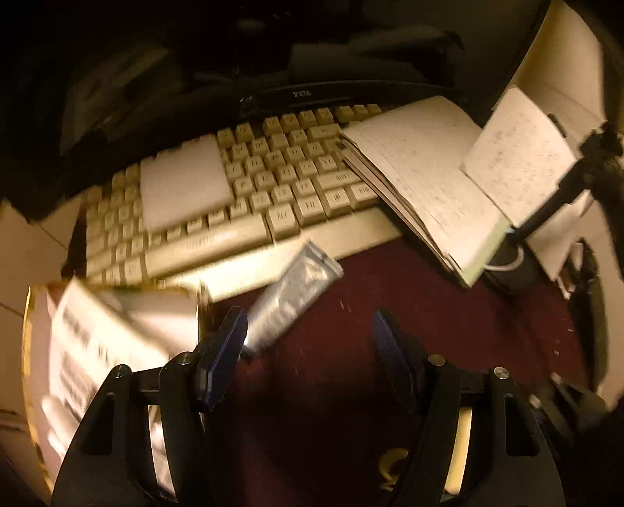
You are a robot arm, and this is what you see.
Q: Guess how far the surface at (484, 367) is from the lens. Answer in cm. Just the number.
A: 14.7
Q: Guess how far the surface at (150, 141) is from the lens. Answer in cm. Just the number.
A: 16.0
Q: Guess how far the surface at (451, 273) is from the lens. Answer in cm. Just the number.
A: 18.7
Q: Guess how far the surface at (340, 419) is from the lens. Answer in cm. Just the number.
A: 13.6
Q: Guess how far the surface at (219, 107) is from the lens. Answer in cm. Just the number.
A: 16.6
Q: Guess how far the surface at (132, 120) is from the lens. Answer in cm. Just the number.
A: 13.2
